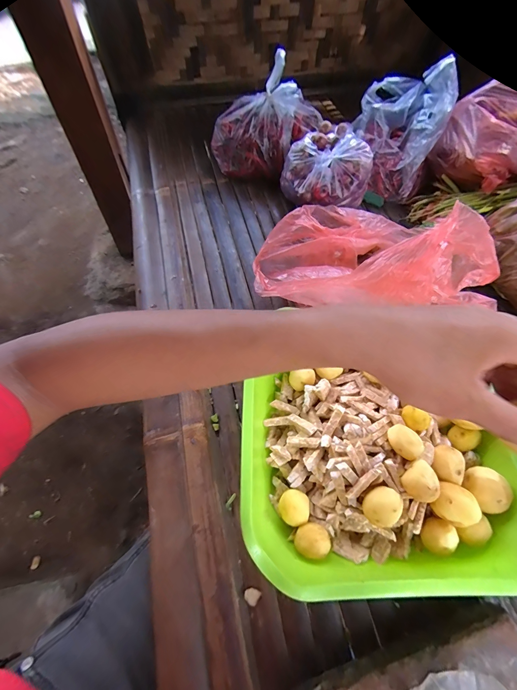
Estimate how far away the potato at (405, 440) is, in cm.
28.9
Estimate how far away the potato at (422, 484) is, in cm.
26.9
